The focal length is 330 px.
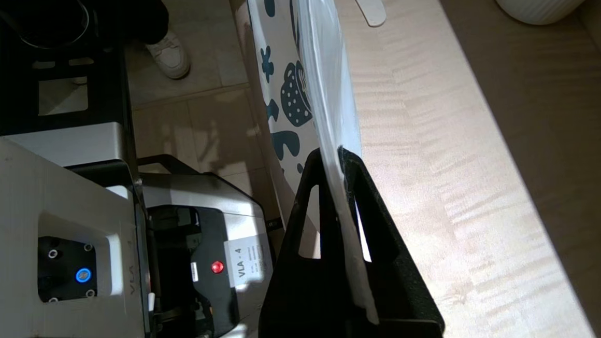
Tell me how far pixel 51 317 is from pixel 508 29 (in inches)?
18.73

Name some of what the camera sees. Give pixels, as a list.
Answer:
- bag (282,59)

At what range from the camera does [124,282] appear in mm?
357

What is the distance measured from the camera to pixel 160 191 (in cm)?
79.7

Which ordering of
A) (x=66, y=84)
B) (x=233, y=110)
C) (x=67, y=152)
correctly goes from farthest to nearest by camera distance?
(x=233, y=110) → (x=66, y=84) → (x=67, y=152)

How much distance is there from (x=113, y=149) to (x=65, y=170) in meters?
0.16

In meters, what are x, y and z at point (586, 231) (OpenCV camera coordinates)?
(0.252, 0.055, 0.286)

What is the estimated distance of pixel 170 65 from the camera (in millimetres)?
1143

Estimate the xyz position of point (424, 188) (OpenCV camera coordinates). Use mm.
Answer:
(108, 17, 289)

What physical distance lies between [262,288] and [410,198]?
0.55 m

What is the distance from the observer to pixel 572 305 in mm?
266

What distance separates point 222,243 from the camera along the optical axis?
0.77m

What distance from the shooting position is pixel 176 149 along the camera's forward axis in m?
1.10

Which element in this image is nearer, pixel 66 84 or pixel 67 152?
pixel 67 152

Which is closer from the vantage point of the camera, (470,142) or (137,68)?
(470,142)

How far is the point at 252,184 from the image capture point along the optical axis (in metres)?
1.07

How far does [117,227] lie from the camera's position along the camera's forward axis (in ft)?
1.19

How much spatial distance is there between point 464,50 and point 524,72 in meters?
0.06
